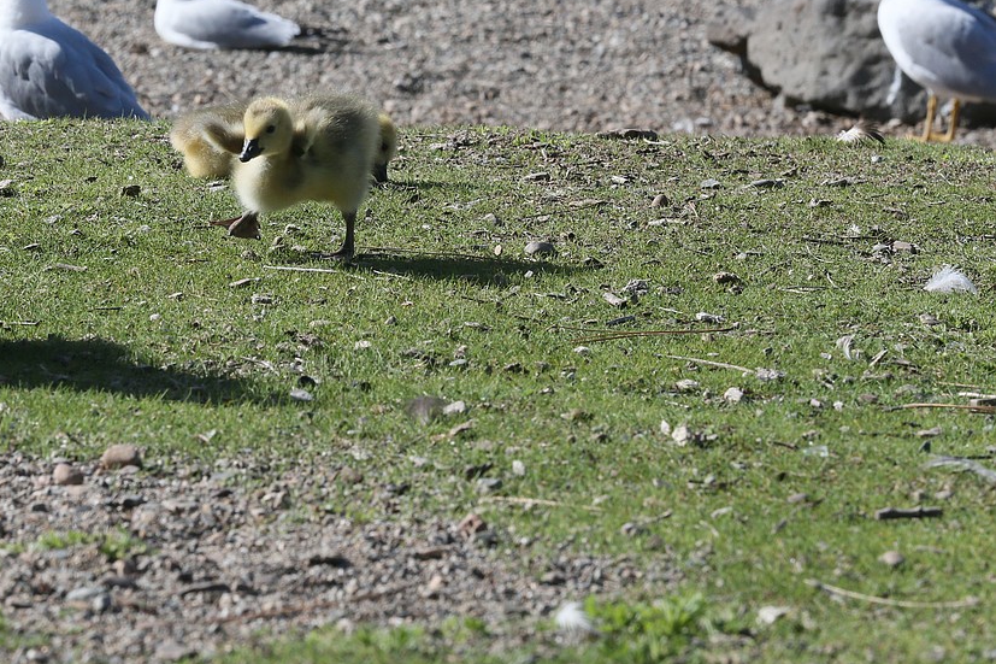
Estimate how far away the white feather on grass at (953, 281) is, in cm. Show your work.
Opposite edges: (924, 288), (976, 289)
Actual size: about 23.1 cm
Size in pixels = sqrt((976 - 924)^2 + (289 - 288)^2) = 52 px
Focal length: about 3120 px
Distance = focal length * actual size / size in pixels = 3120 * 23.1 / 52 = 1386.0 cm
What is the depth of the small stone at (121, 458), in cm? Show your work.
Opposite edges: (100, 458), (141, 454)
Actual size: about 13.3 cm
Size in pixels = sqrt((141 - 100)^2 + (458 - 454)^2) = 41 px
Distance = focal length * actual size / size in pixels = 3120 * 13.3 / 41 = 1012.1 cm
